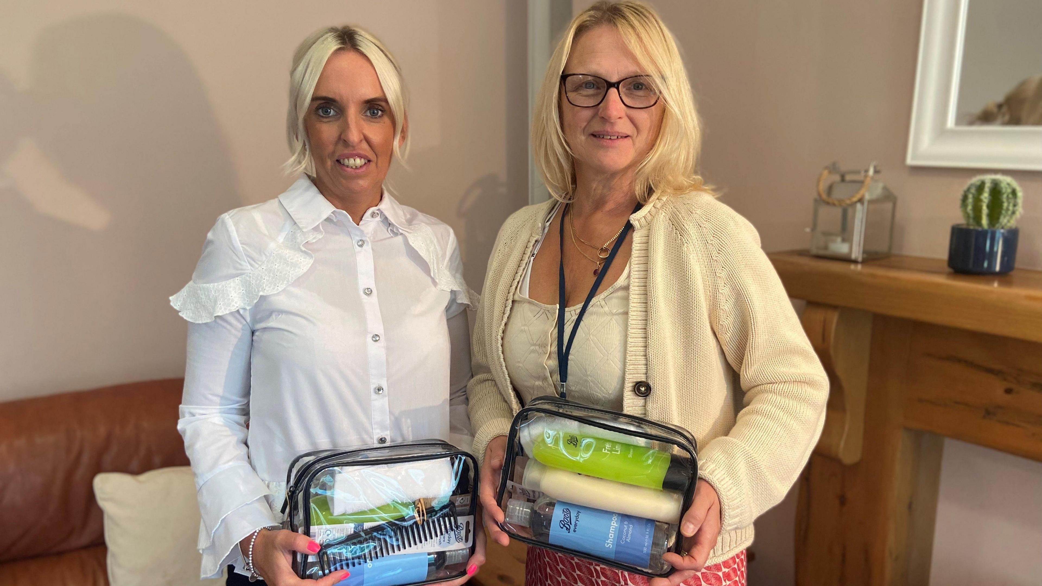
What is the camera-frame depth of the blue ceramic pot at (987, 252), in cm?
138.8
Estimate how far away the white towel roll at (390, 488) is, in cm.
97.3
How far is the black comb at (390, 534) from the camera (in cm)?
95.8
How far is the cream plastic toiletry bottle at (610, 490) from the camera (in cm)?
88.3
